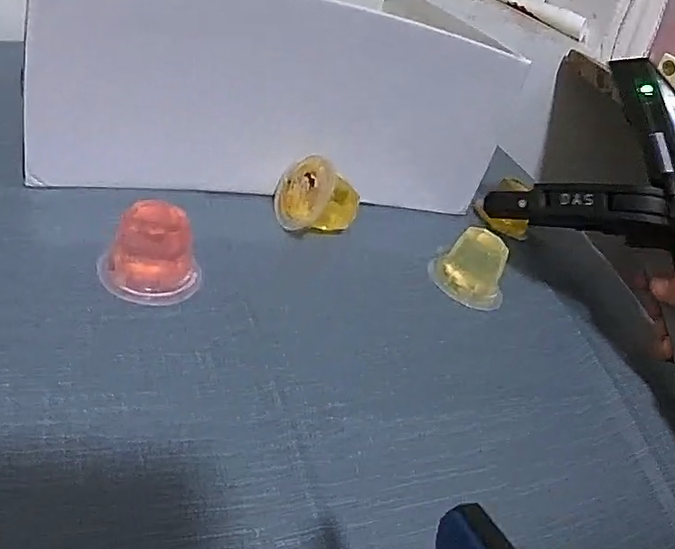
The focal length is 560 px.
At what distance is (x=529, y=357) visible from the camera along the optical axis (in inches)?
11.36

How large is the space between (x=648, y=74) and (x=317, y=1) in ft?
0.624

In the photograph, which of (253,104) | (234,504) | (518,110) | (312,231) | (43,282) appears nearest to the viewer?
(234,504)

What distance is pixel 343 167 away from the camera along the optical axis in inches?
12.80

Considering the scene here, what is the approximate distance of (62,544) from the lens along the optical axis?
0.134m

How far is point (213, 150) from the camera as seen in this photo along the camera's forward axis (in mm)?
288

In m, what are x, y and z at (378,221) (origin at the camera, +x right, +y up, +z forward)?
(0.025, 0.033, 0.341)

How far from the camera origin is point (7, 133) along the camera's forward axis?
0.297 meters

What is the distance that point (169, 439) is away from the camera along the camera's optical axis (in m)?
0.177

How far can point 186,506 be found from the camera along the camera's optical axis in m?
0.160

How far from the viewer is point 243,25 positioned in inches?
9.71

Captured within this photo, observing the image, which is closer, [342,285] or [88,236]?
[88,236]

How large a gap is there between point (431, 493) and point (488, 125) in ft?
0.766

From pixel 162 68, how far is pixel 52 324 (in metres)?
0.133

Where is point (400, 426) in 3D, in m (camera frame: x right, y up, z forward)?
(0.027, -0.060, 0.219)

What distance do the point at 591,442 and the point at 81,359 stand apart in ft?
0.794

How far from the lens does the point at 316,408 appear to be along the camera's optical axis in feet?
0.692

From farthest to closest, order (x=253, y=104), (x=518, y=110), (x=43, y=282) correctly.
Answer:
(x=518, y=110), (x=253, y=104), (x=43, y=282)

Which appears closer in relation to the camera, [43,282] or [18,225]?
[43,282]

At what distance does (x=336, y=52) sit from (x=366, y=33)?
1.9 centimetres

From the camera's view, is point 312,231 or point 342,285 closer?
point 342,285

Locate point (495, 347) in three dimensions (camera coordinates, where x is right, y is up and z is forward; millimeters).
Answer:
(84, -36, 284)

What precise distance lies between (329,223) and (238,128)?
0.231 ft
